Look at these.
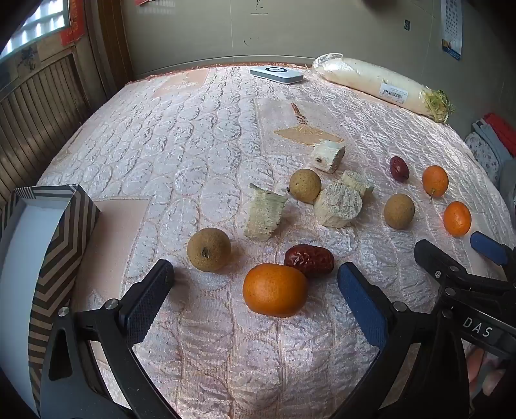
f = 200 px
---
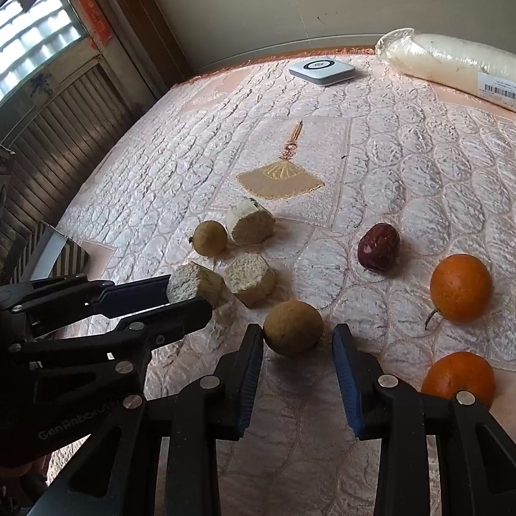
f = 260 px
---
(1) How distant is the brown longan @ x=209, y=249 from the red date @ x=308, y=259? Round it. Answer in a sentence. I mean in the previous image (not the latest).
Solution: The real-world distance between the red date @ x=308, y=259 and the brown longan @ x=209, y=249 is approximately 5 cm.
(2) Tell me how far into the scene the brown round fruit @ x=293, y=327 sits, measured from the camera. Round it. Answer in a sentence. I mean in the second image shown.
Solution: The distance from the camera to the brown round fruit @ x=293, y=327 is 11 cm.
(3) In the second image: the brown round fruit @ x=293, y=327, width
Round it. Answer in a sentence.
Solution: For the brown round fruit @ x=293, y=327, the width is 3 cm.
